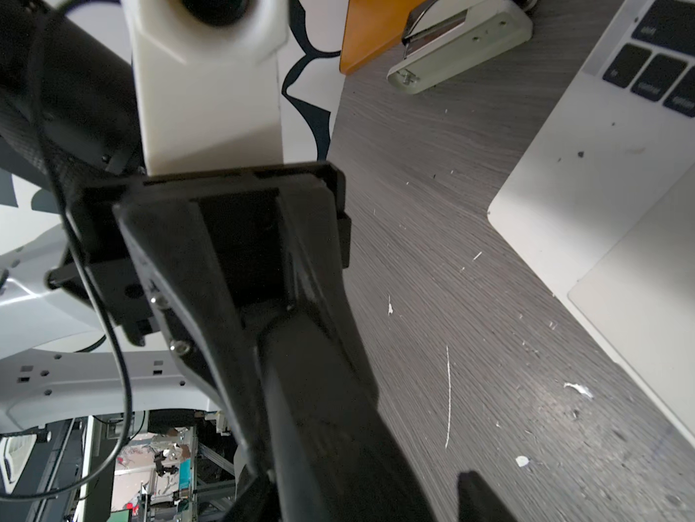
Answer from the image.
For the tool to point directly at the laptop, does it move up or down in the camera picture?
up
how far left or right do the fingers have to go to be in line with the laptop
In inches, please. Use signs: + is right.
+5.5
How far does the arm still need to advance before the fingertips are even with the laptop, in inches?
3.7
